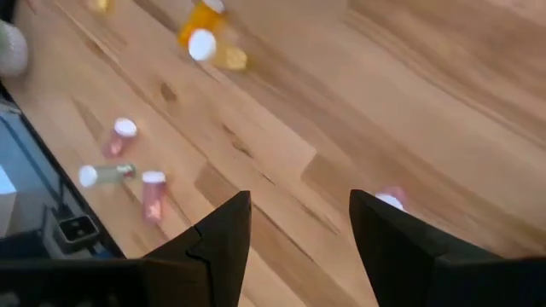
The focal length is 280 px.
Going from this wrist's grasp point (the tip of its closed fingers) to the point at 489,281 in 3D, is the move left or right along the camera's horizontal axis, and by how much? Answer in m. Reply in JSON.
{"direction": "right", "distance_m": 0.024}

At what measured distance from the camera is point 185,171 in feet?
1.12

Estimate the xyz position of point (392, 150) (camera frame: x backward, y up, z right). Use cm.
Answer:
(-23.2, 0.3, 9.6)

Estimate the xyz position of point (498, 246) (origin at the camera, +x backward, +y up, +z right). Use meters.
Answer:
(-0.203, -0.069, 0.163)

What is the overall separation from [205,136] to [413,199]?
0.23 m

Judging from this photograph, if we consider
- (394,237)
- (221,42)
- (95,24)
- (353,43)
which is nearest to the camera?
(394,237)

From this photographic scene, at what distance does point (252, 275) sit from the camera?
1.003ft

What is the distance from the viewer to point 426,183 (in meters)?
0.22

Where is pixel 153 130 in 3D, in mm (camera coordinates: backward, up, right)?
(-363, 31, -164)

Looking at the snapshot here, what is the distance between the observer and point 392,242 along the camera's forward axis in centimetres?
7.5

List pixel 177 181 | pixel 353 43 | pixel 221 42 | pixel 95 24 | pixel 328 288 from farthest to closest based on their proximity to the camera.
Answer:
pixel 95 24 → pixel 177 181 → pixel 221 42 → pixel 328 288 → pixel 353 43

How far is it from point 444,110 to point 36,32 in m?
0.66

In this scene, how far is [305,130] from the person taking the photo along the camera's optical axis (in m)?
0.27

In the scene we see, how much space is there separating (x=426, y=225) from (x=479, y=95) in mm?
179

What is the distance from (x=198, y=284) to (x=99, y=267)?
0.02 m

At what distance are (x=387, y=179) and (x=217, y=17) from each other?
0.800 feet

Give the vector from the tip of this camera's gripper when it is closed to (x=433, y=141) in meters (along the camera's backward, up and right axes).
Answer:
(-0.108, 0.028, 0.112)

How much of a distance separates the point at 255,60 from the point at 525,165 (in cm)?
24.2

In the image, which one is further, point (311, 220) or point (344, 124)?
point (311, 220)

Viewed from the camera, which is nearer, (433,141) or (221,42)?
(433,141)

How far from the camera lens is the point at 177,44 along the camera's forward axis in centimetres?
33.5

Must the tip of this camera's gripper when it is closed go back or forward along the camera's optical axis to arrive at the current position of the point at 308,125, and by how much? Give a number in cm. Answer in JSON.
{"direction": "forward", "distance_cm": 15.5}

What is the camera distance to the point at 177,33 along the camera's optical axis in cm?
33.4

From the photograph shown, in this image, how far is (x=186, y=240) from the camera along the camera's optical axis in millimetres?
66

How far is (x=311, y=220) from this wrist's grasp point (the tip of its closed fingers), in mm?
168

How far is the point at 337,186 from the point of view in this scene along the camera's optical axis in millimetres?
256

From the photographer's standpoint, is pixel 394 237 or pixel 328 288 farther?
pixel 328 288
